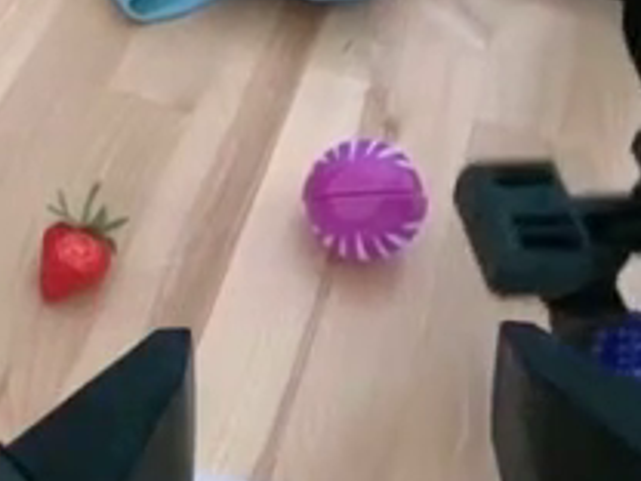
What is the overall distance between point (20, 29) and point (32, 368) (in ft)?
0.668

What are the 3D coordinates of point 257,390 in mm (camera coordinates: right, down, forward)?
(-28, 64, 431)

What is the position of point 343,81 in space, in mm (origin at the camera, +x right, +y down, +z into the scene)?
(11, -86, 538)

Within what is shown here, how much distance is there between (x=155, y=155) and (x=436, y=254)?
14.6 centimetres

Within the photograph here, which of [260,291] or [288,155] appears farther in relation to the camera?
[288,155]

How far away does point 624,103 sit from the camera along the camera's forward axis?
561mm

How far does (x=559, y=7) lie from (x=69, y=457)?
569 millimetres

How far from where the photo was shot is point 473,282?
480 mm

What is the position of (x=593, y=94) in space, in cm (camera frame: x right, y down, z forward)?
(15.0, -8.2, 56.2)

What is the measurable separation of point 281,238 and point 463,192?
0.134 meters

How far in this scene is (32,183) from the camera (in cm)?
47.0

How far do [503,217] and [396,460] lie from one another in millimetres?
132

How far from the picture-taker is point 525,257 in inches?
13.23

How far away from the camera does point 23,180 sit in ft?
1.545

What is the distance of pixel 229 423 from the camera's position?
1.380 ft

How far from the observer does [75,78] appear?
20.13 inches

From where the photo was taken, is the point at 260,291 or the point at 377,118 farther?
the point at 377,118

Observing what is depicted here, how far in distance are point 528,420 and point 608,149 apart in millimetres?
469

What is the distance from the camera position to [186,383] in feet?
0.309

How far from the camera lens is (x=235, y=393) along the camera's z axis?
16.86 inches
